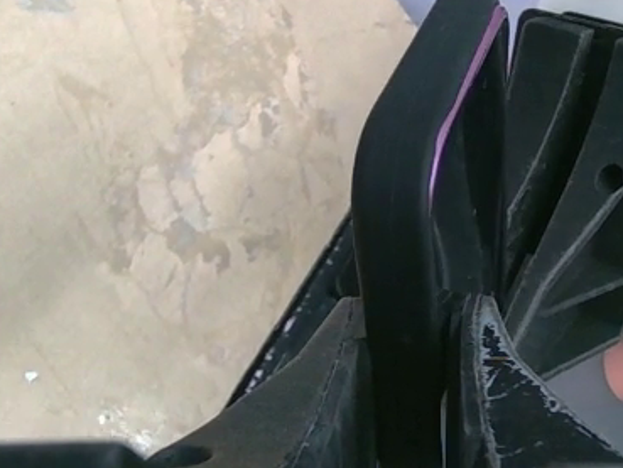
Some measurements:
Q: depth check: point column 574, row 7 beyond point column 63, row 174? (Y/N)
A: N
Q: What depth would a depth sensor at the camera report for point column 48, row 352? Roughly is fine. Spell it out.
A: forty-one centimetres
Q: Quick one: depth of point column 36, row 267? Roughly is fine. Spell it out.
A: forty-two centimetres
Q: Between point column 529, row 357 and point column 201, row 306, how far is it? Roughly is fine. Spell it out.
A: twenty-nine centimetres
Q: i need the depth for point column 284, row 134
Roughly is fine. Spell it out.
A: fifty-seven centimetres
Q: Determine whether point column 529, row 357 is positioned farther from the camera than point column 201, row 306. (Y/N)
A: N
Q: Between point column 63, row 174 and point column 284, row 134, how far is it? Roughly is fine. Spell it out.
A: eighteen centimetres
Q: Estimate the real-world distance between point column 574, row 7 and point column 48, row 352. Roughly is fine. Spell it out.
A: thirty-one centimetres
